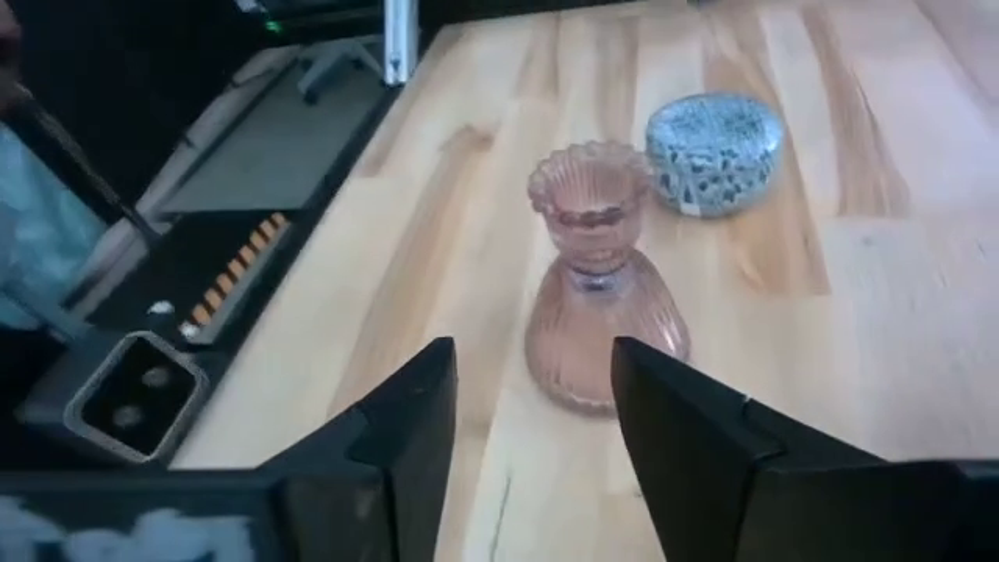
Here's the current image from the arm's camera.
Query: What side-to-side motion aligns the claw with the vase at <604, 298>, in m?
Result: 0.029m right.
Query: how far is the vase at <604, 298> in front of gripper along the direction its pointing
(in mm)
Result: Around 77mm forward.
